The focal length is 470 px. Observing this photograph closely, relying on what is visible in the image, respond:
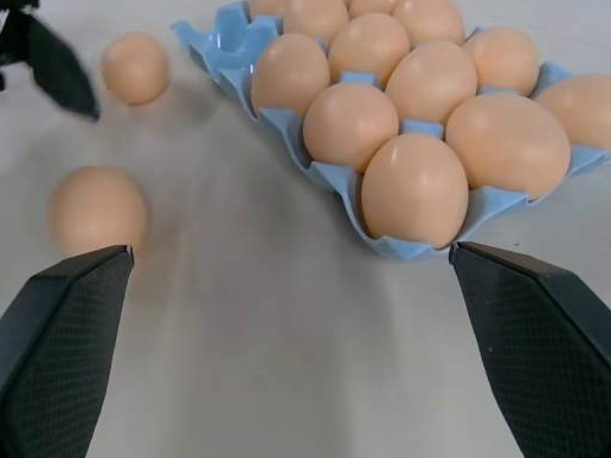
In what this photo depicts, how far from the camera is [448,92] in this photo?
21.0 centimetres

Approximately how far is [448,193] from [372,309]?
53mm

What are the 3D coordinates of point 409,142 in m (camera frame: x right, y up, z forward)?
(0.038, 0.032, 0.174)

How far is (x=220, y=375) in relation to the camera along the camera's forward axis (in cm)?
16.9

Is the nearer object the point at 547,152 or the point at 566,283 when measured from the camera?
the point at 566,283

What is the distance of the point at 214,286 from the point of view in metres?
0.195

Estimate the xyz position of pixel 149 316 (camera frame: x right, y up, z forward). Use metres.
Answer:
(-0.064, -0.036, 0.187)

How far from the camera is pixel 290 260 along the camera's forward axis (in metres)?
0.203

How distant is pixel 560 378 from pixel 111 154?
24.3 centimetres

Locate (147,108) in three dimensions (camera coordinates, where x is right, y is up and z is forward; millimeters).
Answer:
(-98, 75, 282)

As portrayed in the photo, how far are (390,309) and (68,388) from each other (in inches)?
5.40

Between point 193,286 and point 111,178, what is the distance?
0.189ft

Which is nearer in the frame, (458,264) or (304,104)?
(458,264)

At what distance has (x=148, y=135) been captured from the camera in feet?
0.864

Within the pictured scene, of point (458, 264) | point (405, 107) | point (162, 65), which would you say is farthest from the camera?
point (162, 65)

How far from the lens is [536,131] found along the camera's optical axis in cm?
18.2

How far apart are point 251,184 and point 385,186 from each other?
0.281 ft

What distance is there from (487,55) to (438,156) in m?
0.088

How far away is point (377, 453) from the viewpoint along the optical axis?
0.486 feet

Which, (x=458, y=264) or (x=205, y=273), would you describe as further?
(x=205, y=273)

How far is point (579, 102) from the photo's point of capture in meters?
0.203

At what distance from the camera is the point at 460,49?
21.6 cm

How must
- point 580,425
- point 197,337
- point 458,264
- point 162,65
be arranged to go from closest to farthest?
1. point 580,425
2. point 458,264
3. point 197,337
4. point 162,65
